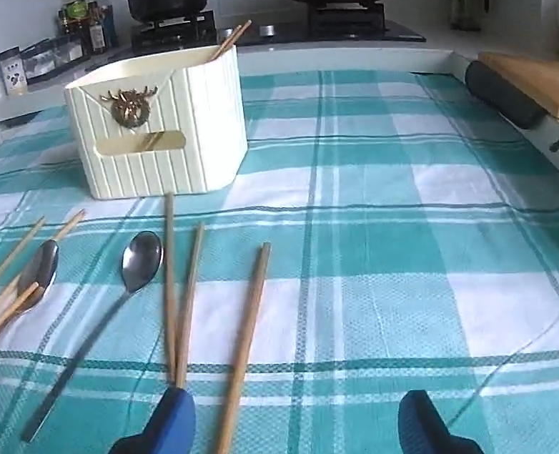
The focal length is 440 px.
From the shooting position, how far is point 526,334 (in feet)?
0.764

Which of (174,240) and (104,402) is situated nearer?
(104,402)

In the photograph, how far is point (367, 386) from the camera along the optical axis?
218 mm

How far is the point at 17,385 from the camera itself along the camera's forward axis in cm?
23.2

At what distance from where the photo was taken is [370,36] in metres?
0.892

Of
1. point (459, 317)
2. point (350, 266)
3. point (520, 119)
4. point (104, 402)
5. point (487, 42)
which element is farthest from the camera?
point (487, 42)

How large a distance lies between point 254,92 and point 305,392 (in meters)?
0.608

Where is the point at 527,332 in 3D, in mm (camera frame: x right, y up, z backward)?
(153, -62, -234)

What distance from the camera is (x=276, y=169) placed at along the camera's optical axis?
1.494 feet

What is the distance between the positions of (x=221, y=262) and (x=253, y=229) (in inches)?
1.85

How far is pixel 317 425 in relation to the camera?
0.200m

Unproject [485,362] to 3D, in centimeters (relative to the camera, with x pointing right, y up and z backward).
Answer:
(11.7, -7.4, -22.1)

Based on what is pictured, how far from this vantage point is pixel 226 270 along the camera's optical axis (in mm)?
317

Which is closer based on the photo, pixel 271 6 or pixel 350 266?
pixel 350 266

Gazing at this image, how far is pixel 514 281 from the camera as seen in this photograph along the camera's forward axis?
0.901 feet

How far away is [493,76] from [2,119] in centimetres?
101.5

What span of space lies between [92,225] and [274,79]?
0.500m

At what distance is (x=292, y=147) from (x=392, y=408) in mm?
355

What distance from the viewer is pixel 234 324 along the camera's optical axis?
0.269m

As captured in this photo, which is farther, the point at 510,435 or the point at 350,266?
the point at 350,266

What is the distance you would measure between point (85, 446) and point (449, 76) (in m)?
0.818

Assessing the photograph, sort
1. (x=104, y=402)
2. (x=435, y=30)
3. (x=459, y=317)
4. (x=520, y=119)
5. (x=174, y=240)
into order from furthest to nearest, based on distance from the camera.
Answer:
1. (x=435, y=30)
2. (x=520, y=119)
3. (x=174, y=240)
4. (x=459, y=317)
5. (x=104, y=402)

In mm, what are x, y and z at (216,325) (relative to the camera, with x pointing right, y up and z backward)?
(-39, -61, -269)
